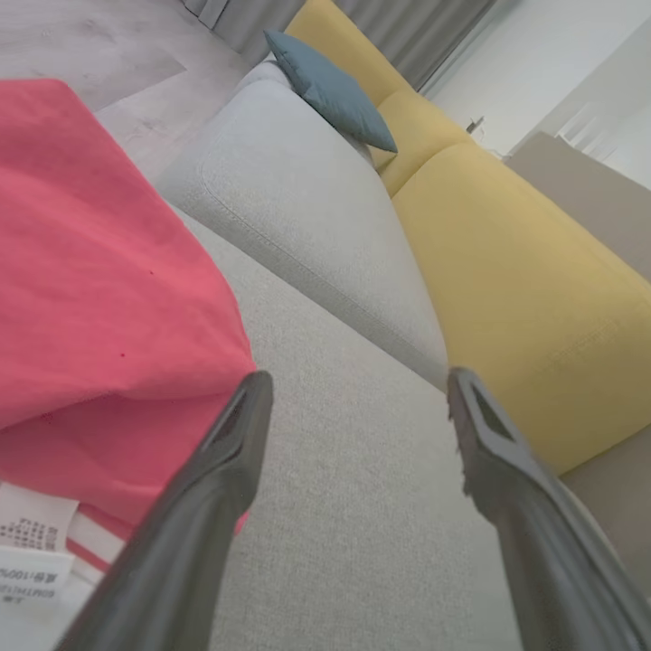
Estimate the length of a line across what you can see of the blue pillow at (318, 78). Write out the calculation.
Real span ≈ 65.8 cm
Edges: (267, 30), (396, 153)
Apparent span = √((396 − 267)² + (153 − 30)²) = 178 px
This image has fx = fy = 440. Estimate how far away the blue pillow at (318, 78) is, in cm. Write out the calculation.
Distance = focal length × real span ÷ apparent span = 440 × 65.8 ÷ 178 = 162.7 cm
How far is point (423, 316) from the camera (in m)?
0.834
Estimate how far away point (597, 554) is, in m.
0.062
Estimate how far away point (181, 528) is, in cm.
6.6
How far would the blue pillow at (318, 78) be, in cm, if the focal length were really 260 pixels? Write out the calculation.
Distance = focal length × real span ÷ apparent span = 260 × 65.8 ÷ 178 = 96.1 cm
